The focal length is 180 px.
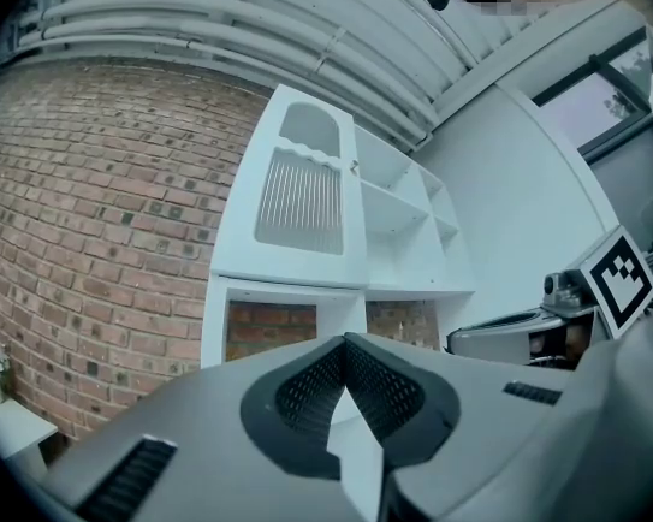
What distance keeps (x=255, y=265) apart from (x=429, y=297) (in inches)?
30.74

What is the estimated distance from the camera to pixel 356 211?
43.0 centimetres

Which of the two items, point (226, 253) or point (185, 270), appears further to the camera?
point (185, 270)

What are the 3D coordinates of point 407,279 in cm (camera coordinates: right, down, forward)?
(35.4, 8.7, 75.5)

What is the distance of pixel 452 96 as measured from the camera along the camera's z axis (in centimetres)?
96.6

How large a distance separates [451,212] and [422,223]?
33.9 cm

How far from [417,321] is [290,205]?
0.929 m

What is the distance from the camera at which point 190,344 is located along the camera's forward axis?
0.458 meters

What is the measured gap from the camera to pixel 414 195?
2.514 feet

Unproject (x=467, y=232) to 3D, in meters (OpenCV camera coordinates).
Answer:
(0.982, -0.184, 1.043)

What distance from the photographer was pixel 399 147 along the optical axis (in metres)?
1.443

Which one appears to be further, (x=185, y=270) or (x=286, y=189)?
(x=185, y=270)

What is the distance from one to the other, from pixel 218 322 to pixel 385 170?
936 millimetres

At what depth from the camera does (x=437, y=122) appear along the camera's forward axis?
3.335 feet

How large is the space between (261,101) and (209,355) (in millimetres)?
1252

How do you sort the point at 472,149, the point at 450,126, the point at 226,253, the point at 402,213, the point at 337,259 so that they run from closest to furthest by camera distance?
the point at 226,253 < the point at 337,259 < the point at 402,213 < the point at 472,149 < the point at 450,126

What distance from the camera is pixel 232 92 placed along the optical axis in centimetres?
75.0

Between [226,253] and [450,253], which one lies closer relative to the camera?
[226,253]

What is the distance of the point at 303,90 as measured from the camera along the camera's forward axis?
0.939 meters

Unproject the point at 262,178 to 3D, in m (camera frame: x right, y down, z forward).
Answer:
(-0.133, -0.166, 0.343)

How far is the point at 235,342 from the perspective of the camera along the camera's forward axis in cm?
51.4

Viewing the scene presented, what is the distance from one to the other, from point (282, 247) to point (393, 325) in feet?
2.411

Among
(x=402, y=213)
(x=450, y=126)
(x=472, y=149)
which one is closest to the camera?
(x=402, y=213)
